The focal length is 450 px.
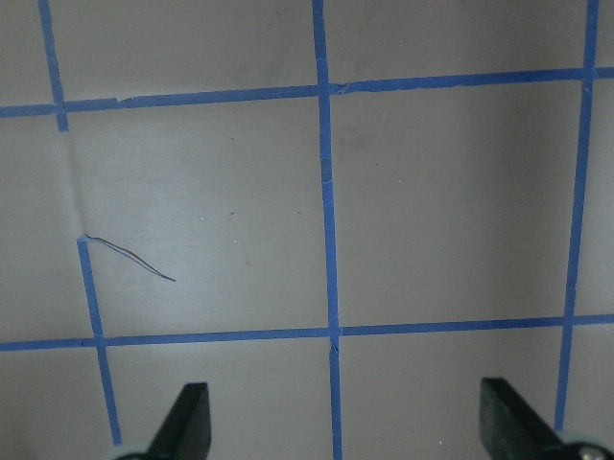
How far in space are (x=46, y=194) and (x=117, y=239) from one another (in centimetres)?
8.0

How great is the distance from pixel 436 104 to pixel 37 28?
36.7 cm

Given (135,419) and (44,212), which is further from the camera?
(135,419)

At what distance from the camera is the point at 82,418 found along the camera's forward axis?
19.48 inches

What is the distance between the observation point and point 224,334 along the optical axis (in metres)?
0.467

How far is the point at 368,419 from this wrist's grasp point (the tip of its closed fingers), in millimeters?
364

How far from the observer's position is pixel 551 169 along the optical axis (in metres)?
0.420

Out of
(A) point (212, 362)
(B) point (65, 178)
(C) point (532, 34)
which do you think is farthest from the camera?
(A) point (212, 362)

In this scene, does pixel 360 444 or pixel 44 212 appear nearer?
pixel 44 212

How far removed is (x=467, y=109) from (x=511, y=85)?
44mm

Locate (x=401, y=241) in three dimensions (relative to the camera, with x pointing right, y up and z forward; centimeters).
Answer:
(9.1, -1.1, 43.9)

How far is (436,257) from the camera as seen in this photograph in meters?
0.443

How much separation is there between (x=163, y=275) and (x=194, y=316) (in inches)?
2.10

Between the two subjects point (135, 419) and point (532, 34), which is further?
point (135, 419)

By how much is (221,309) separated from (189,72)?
23.3 centimetres

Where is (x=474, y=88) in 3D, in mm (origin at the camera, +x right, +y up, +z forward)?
(150, 129, 405)

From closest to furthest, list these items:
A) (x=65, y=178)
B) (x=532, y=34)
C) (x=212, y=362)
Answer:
(x=532, y=34), (x=65, y=178), (x=212, y=362)

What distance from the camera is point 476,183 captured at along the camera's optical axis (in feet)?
1.393

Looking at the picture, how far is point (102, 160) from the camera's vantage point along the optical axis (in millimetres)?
427

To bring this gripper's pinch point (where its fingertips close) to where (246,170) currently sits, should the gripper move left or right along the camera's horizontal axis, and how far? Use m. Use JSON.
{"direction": "left", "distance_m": 0.072}

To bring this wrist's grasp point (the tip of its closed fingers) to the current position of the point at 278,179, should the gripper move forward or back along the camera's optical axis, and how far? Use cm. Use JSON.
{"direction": "forward", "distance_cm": 26.8}

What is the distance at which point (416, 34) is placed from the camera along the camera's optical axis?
395 mm

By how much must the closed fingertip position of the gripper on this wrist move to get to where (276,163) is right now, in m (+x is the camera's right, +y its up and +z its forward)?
(-0.042, 0.121, 0.264)

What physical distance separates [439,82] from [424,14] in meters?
0.060

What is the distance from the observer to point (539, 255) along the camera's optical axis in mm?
440

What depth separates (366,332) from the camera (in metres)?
0.463

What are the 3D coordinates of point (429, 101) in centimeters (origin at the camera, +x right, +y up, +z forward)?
(11.0, 11.8, 40.8)
